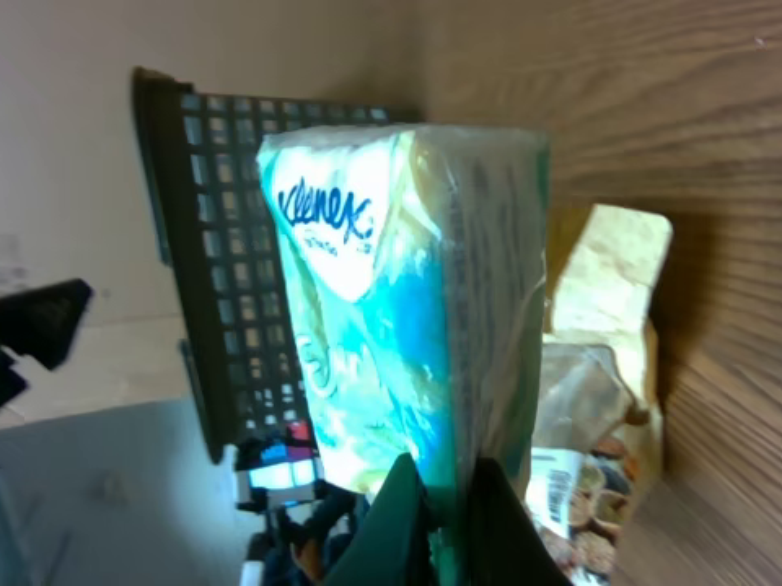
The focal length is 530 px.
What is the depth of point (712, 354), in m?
0.23
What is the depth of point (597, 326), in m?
0.23
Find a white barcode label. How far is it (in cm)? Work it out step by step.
Pixel: (556, 463)
Opposite edges: (543, 525), (558, 450)
Size in the image = sqrt((558 - 543)**2 + (525 - 450)**2) = 76 px
Real size ~ 3.7 cm
Depth = focal length * real size / size in the image = 530 * 3.7 / 76 = 25.8 cm
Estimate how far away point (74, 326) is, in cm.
39.4
